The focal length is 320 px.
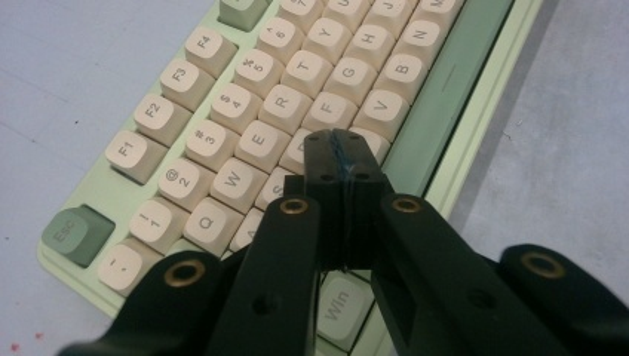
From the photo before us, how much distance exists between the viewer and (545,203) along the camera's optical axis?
0.13m

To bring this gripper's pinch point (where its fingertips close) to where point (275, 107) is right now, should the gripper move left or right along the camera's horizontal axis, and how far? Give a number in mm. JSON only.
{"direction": "left", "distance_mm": 21}

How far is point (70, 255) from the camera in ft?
0.39

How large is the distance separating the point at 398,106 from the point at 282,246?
8.2 cm

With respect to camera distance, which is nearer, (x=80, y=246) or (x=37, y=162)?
(x=80, y=246)

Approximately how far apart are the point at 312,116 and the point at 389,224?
68 millimetres

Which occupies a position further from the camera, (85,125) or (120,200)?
(85,125)

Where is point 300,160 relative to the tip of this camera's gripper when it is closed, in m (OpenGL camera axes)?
(-0.010, 0.002, -0.014)

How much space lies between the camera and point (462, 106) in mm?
127

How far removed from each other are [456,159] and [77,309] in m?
0.18

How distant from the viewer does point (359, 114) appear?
5.00 inches

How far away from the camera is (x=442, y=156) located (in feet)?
0.41

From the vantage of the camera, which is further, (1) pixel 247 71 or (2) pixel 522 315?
(1) pixel 247 71

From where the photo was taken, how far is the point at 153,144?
0.13 m

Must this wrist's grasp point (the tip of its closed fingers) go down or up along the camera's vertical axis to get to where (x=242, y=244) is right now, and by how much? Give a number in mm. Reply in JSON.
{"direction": "down", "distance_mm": 28}

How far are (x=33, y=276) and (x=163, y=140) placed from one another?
4.11 inches

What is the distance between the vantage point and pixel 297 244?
6.5 centimetres

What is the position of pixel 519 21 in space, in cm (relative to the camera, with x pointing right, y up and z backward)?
(8.8, 6.8, -13.8)

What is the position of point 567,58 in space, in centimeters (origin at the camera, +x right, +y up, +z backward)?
(11.9, 5.6, -15.0)

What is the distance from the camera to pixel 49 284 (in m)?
0.16

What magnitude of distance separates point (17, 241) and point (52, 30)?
5.92 inches

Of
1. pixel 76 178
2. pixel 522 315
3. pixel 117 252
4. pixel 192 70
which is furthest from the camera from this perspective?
pixel 76 178

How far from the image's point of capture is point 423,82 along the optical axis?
0.436 ft

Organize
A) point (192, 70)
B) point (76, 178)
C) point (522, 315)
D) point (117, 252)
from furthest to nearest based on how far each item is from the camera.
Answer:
point (76, 178), point (192, 70), point (117, 252), point (522, 315)

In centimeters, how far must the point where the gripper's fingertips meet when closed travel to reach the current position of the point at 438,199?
4.4

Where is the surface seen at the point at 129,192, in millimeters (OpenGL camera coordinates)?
(-77, -6, -133)

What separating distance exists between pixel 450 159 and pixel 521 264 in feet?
0.22
